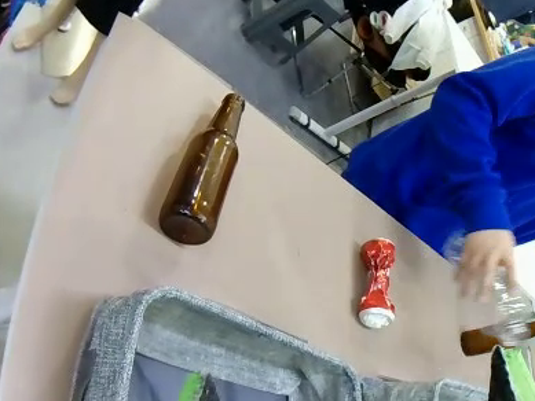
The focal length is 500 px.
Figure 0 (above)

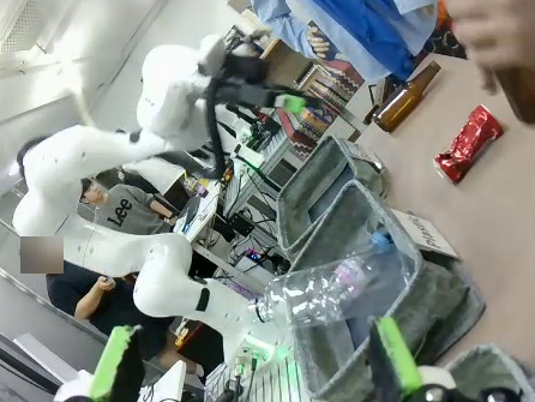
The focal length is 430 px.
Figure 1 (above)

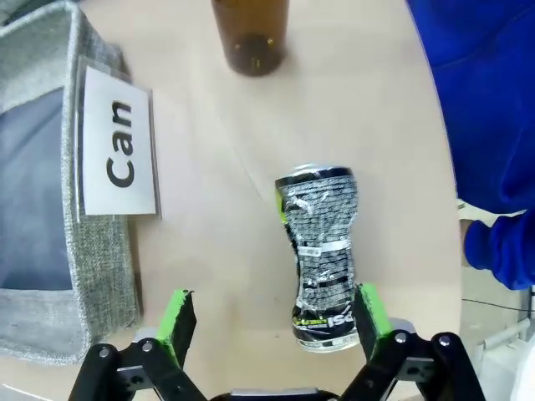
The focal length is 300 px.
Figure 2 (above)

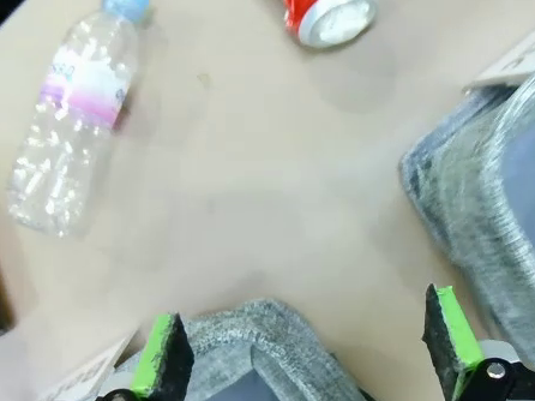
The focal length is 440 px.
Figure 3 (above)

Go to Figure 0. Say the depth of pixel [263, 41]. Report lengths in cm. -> 264
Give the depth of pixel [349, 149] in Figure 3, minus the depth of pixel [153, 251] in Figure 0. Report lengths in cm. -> -20
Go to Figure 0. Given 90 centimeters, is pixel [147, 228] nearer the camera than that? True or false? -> True
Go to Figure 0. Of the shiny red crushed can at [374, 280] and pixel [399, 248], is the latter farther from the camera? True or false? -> True
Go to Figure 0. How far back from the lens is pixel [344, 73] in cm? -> 323
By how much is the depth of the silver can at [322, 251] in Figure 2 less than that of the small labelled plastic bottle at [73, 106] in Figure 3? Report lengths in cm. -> 6
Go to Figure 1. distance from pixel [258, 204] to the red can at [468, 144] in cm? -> 219
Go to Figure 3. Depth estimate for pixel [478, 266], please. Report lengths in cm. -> 17
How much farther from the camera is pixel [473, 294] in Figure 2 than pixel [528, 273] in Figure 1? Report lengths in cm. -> 71
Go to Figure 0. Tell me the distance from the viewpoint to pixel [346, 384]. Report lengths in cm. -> 50
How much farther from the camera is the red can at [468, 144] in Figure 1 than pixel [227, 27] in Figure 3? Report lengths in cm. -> 33
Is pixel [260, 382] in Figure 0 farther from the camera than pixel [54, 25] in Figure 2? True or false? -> True
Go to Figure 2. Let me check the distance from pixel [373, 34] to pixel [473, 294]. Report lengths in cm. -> 135
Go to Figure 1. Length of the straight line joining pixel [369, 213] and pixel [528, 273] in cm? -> 31
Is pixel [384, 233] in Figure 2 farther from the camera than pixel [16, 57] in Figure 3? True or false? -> False
